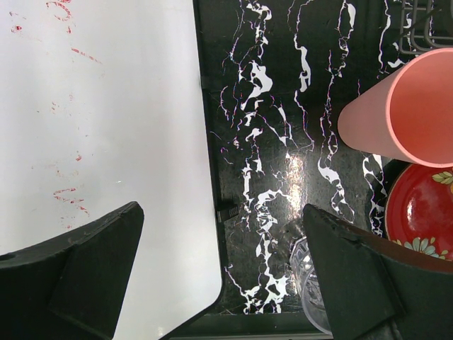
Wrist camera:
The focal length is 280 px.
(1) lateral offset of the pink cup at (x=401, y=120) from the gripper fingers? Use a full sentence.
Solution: With respect to the gripper tips, the lateral displacement of the pink cup at (x=401, y=120) is 19.2 centimeters right.
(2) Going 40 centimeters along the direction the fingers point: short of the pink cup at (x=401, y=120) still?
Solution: no
